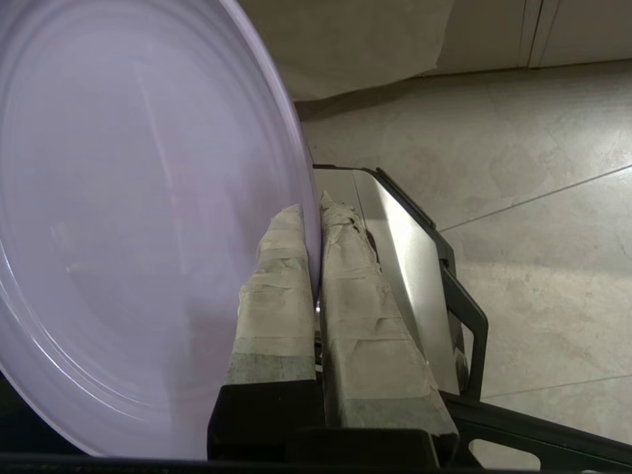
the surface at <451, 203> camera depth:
836 mm.
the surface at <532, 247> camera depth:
791 mm.
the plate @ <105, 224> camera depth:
184 mm.
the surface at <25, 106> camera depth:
176 mm.
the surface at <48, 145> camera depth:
181 mm.
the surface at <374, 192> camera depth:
641 mm.
